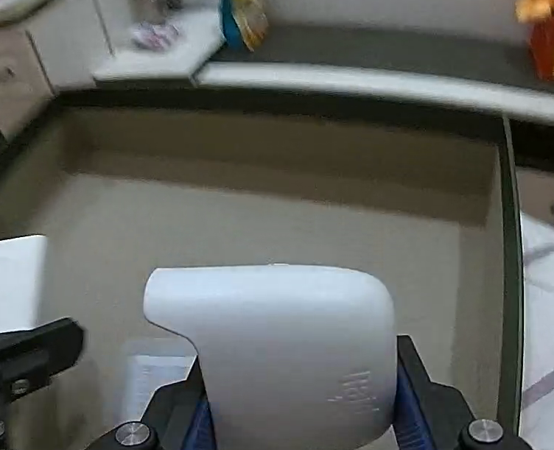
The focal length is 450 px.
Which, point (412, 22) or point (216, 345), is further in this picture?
point (412, 22)

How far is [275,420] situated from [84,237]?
0.188m

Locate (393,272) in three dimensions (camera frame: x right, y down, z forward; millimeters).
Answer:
(51, 21, 195)

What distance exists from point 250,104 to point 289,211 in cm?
5.8

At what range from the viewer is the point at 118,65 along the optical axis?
105.2cm

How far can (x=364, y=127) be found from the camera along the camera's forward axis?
21.4 cm

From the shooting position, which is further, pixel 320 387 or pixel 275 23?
pixel 275 23

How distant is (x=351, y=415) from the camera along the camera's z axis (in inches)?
3.43

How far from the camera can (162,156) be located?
0.263 metres

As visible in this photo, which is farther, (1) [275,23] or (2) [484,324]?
(1) [275,23]

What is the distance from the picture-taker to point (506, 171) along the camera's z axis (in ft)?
0.548

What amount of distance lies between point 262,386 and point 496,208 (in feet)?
0.454

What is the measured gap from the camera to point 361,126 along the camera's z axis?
214mm

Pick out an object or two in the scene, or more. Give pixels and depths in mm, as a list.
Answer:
- rounded plug-in adapter (289,364): 83 mm

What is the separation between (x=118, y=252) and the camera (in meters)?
0.226

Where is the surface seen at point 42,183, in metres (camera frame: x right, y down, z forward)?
(-0.151, -0.027, 0.263)

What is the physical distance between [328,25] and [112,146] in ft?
3.331

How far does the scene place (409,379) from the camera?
8.9 cm
